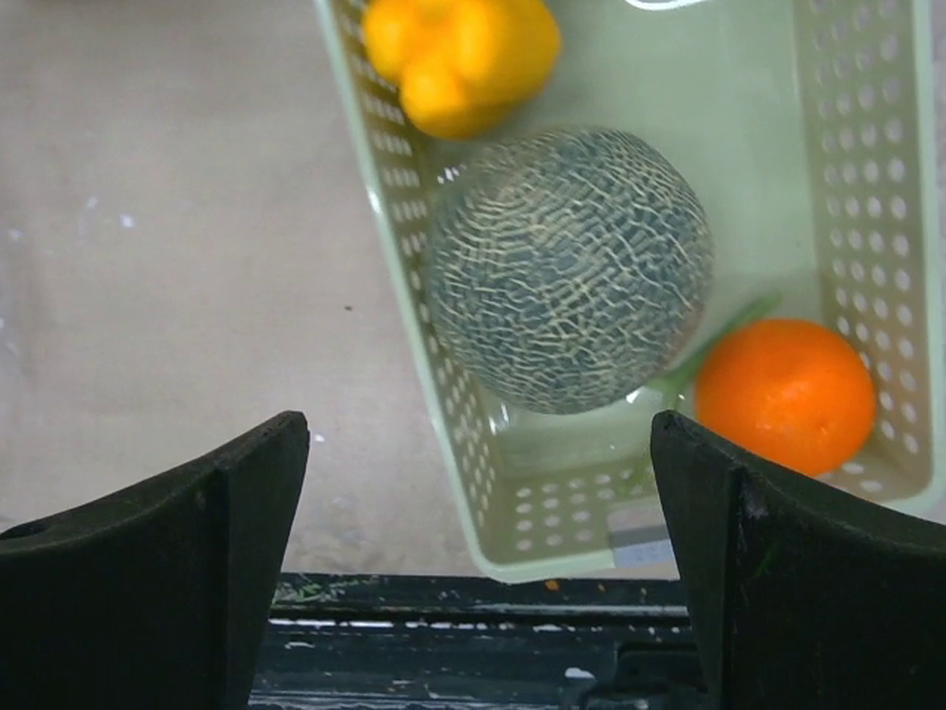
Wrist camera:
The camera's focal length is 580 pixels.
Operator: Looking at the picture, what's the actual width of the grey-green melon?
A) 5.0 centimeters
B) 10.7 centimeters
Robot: B
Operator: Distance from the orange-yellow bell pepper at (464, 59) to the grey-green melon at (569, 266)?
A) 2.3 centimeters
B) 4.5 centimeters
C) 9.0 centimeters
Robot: C
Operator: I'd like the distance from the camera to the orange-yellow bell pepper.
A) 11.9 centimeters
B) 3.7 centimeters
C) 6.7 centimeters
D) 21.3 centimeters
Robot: D
